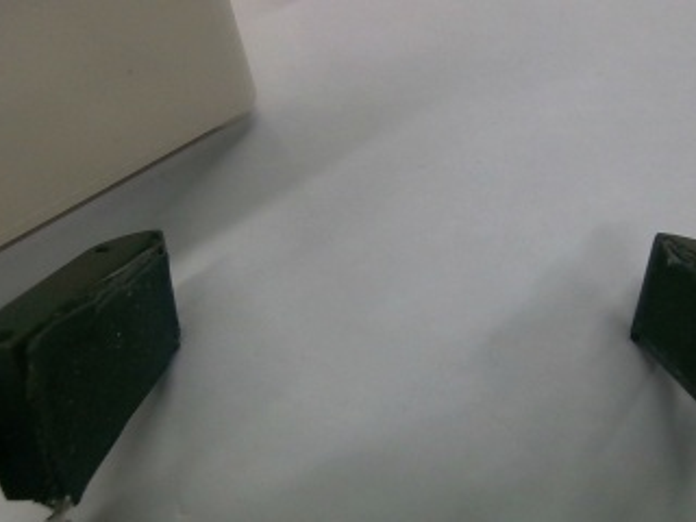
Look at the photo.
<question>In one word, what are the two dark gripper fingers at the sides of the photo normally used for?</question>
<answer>Grasping</answer>
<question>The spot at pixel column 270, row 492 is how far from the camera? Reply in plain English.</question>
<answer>Roughly 8.5 centimetres.</answer>
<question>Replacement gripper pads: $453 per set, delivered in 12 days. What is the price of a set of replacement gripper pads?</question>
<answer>$453 per set</answer>
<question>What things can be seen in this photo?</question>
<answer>Two dark gripper fingers, a pale smooth-sided object and a whitish surface</answer>
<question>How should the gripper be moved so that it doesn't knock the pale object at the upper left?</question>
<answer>Slowly, keeping the left finger clear</answer>
